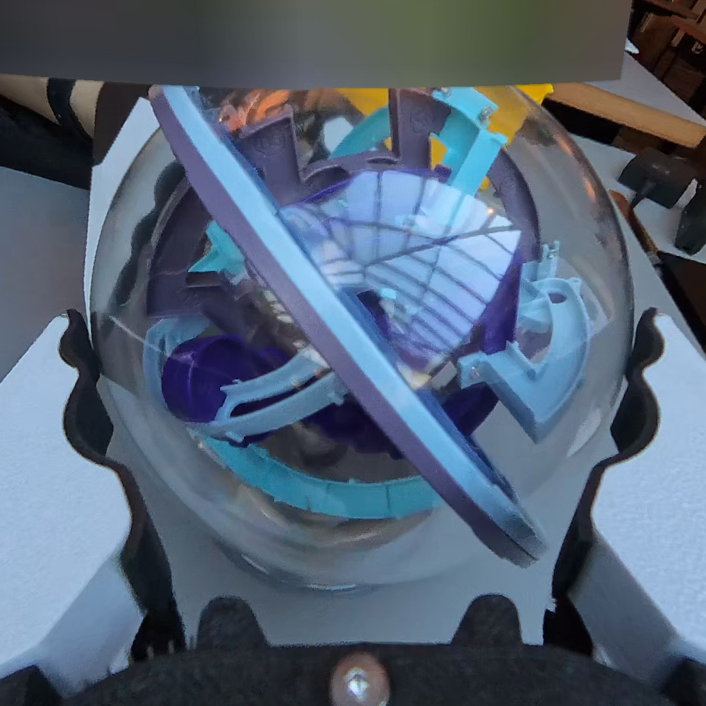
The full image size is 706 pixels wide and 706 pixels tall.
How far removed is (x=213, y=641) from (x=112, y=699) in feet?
0.035

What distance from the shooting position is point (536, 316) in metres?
0.103

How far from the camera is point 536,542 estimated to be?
0.316 feet

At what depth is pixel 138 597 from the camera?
7.3 cm

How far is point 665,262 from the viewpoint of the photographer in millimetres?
484

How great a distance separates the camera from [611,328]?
0.111 metres

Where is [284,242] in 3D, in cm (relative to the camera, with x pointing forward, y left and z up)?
(8.2, 1.1, 1.8)

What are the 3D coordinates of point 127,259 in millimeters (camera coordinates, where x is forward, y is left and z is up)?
(114, 49, 21)

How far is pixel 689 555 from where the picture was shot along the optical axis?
0.218 feet

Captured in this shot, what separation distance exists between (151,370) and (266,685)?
0.239 feet

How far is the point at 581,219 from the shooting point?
111mm

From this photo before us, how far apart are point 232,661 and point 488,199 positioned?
0.090m

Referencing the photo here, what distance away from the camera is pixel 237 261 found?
101 mm

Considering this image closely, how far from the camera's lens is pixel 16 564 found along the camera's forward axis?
6.8 centimetres

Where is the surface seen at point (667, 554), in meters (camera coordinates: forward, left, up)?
(0.066, -0.040, -0.025)
